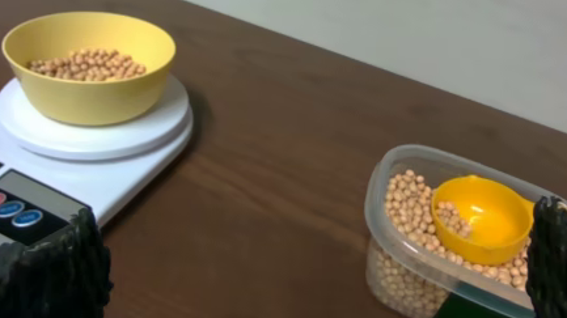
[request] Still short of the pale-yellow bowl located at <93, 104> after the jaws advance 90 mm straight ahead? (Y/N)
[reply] Y
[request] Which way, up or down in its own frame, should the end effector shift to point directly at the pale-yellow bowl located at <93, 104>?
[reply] down
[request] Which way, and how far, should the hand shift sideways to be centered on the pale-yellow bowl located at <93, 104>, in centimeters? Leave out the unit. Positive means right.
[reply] -15
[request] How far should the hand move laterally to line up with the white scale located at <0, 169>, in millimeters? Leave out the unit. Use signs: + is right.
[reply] -207
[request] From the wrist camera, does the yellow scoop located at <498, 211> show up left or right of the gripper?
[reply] right
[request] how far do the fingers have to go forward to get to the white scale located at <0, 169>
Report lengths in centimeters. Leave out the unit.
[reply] 16
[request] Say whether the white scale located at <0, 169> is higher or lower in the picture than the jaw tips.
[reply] higher
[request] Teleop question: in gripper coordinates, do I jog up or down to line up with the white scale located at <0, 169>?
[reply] down
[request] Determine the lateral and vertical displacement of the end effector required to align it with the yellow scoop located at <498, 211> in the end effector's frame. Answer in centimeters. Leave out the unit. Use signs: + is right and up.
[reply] (14, -13)
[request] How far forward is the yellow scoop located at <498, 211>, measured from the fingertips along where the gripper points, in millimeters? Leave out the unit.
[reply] 177
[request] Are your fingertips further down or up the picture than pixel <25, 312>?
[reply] up
